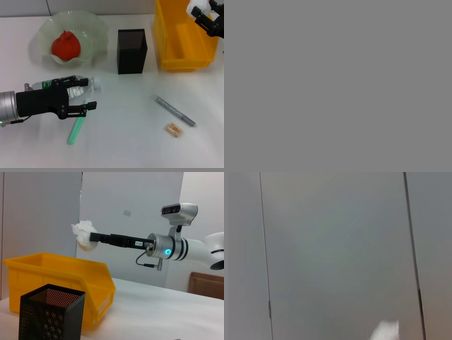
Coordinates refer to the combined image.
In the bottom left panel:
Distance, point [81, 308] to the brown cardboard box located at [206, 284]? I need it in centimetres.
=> 246.7
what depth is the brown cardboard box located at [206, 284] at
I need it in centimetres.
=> 250.1
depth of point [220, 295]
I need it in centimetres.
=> 249.7
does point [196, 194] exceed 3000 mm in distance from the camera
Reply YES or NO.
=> NO.
